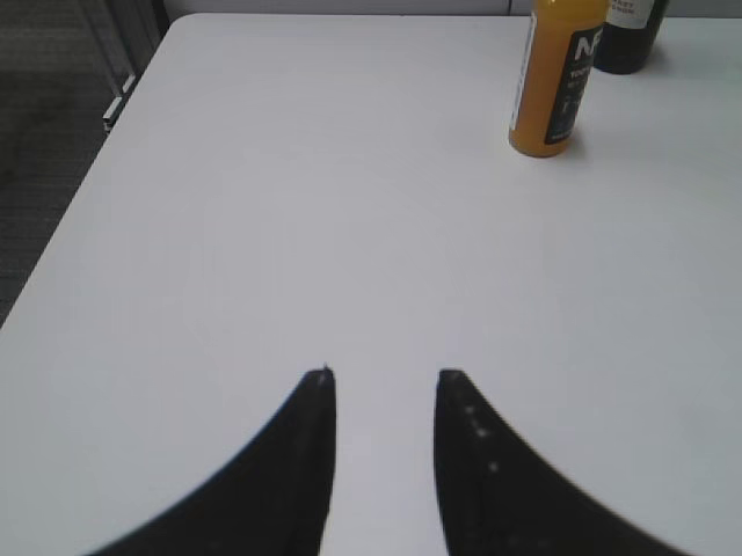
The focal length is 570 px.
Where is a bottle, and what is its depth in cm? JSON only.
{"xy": [562, 41], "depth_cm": 38.3}
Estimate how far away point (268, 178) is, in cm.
46.2
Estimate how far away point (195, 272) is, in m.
0.402
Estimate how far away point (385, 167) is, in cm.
46.2
